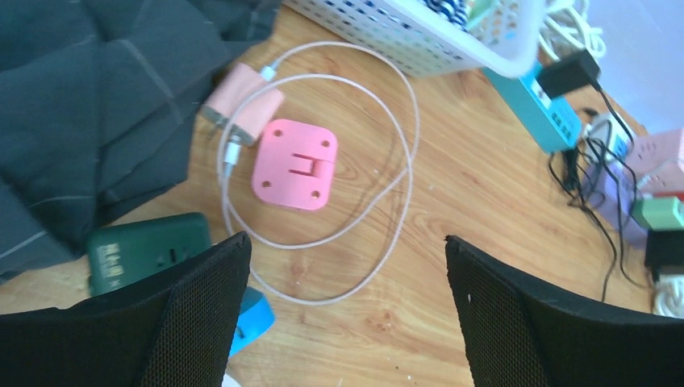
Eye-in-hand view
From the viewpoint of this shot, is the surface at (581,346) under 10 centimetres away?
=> Yep
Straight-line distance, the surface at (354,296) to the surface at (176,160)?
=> About 171 millimetres
